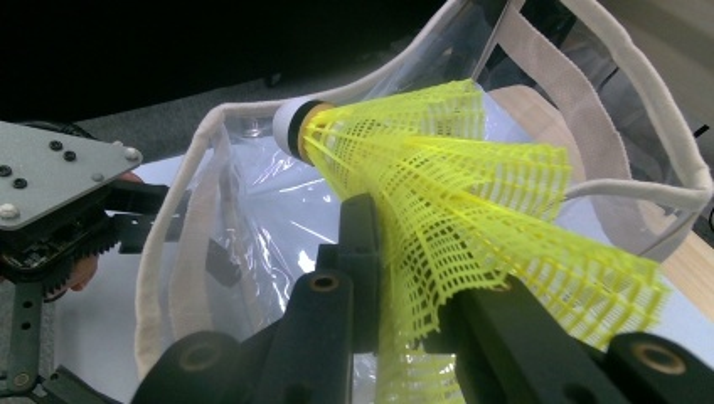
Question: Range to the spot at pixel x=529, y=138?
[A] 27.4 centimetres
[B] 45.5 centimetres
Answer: [B]

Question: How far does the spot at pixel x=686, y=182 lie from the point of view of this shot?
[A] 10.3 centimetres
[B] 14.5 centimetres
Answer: [B]

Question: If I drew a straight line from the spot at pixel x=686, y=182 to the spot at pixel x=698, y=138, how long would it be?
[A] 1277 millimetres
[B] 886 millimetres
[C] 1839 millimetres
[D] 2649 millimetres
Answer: [C]

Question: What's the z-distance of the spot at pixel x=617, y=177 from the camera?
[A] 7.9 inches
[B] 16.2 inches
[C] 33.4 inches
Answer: [A]

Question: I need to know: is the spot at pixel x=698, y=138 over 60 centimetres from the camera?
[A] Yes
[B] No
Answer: [A]

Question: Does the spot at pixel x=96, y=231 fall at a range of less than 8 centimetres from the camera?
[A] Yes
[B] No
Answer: [B]

